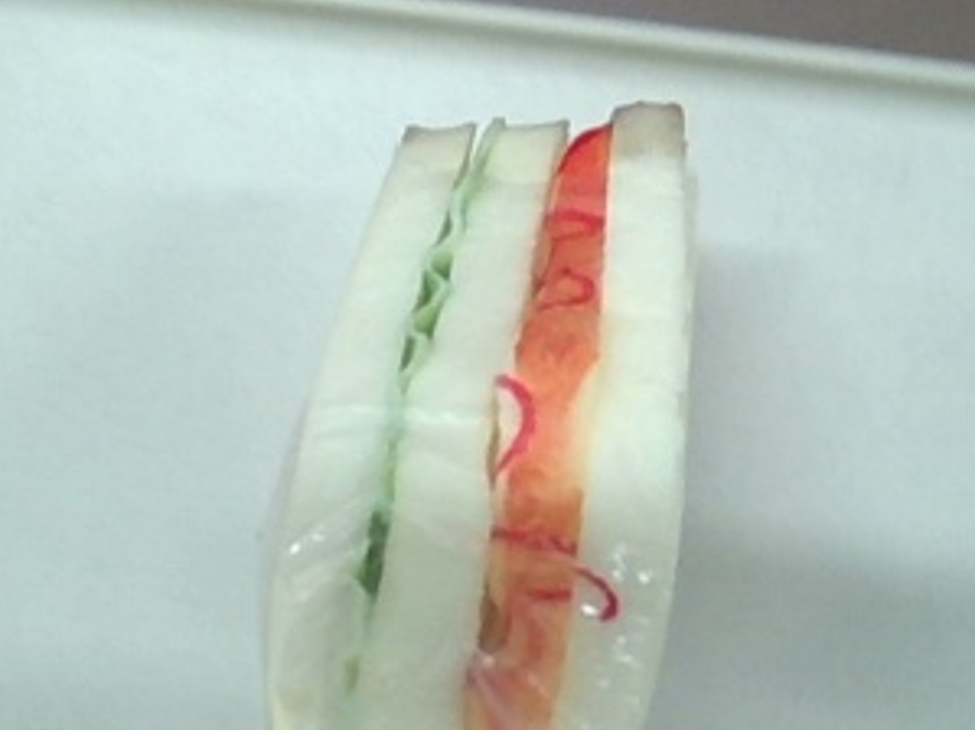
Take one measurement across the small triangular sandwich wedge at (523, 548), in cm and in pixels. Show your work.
Real span ≈ 4.5 cm
Edges: (280, 523), (673, 564)
Span in pixels = √((673 − 280)² + (564 − 523)²) = 395 px
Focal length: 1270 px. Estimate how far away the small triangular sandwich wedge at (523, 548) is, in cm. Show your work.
Distance = focal length × real span / span in pixels = 1270 × 4.5 / 395 = 14.5 cm
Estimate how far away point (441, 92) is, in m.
0.268
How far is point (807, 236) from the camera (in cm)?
27.1
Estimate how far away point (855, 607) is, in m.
0.285
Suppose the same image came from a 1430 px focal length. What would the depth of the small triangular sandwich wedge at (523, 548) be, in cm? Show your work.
Distance = focal length × real span / span in pixels = 1430 × 4.5 / 395 = 16.3 cm
